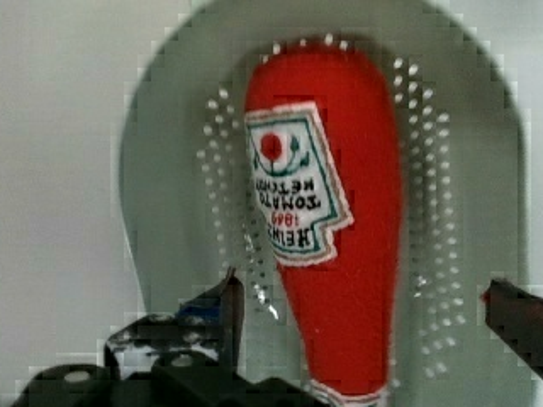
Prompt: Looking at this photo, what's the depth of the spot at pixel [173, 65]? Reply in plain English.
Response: Judging by eye, the spot at pixel [173, 65] is 247mm from the camera.

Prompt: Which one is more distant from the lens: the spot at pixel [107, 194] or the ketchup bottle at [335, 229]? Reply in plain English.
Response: Of the spot at pixel [107, 194] and the ketchup bottle at [335, 229], the one farther from the camera is the spot at pixel [107, 194].

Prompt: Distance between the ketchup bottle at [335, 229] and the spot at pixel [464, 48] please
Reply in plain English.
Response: The real-world distance between the ketchup bottle at [335, 229] and the spot at pixel [464, 48] is approximately 104mm.

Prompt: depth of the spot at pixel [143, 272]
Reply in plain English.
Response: From where the picture was taken, the spot at pixel [143, 272] is about 269mm away.

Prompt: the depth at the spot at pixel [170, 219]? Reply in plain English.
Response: The spot at pixel [170, 219] appears at a camera distance of 262mm.

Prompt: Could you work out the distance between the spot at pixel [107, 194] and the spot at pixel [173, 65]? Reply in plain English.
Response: The segment joining the spot at pixel [107, 194] and the spot at pixel [173, 65] has a length of 74mm.

